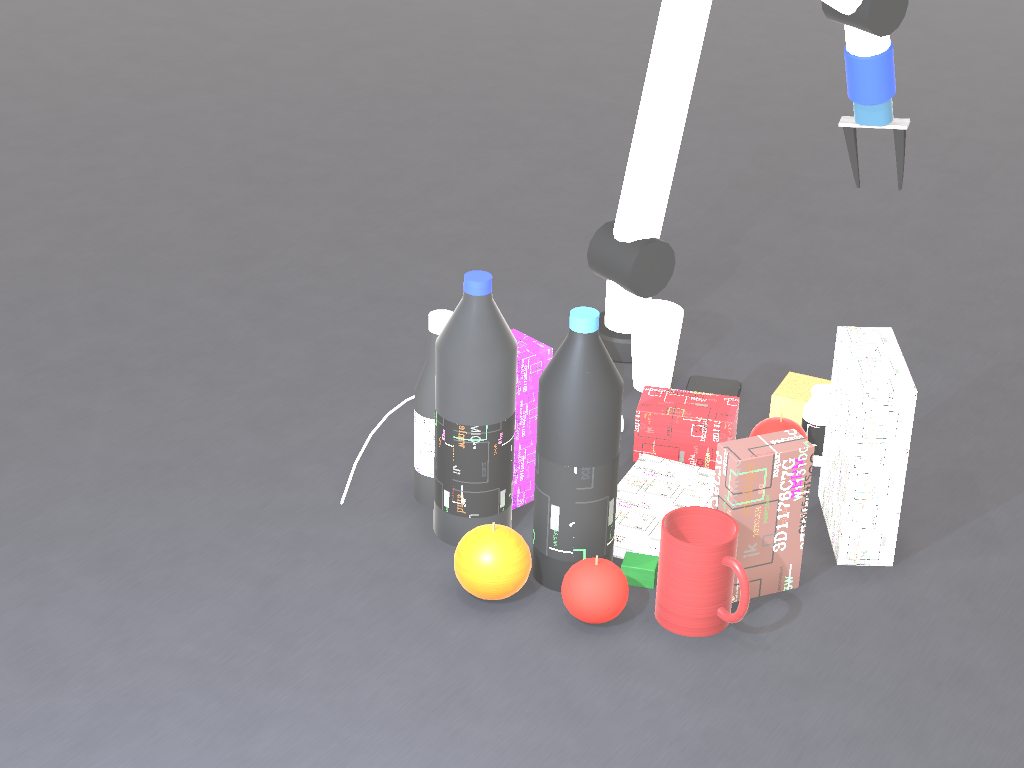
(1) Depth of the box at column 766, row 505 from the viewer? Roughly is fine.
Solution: 2.0 m
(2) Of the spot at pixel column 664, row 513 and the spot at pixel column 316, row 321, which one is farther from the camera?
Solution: The spot at pixel column 316, row 321
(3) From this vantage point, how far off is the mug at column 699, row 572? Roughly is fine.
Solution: 1.9 m
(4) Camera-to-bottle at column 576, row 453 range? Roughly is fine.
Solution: 2.0 m
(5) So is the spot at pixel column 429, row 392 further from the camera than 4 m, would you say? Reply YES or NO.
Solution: NO
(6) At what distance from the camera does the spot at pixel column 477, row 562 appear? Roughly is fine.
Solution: 2.0 m
